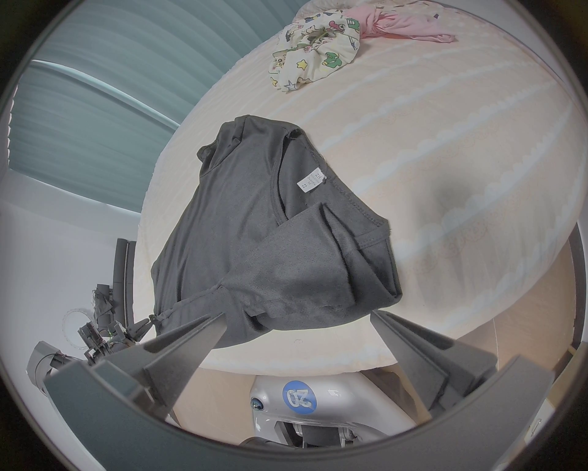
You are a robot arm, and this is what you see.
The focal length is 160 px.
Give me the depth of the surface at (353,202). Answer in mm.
Maybe 154 mm.

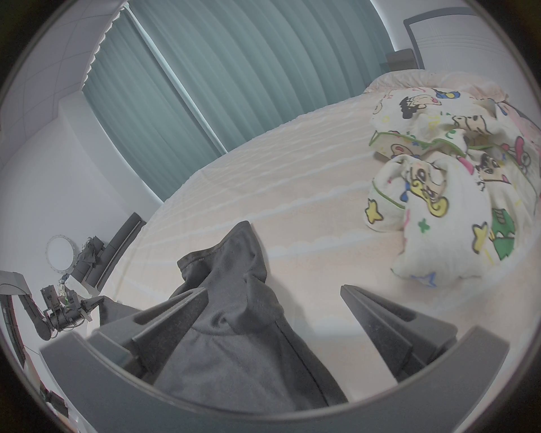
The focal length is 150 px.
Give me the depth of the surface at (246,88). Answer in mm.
Maybe 986 mm.

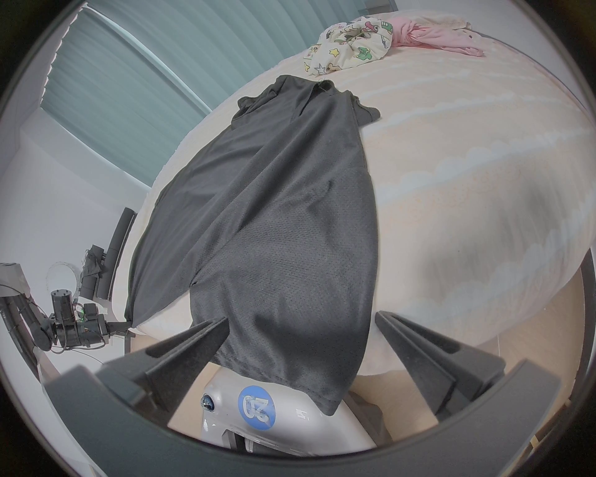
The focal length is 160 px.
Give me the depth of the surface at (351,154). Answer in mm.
Maybe 118 mm.

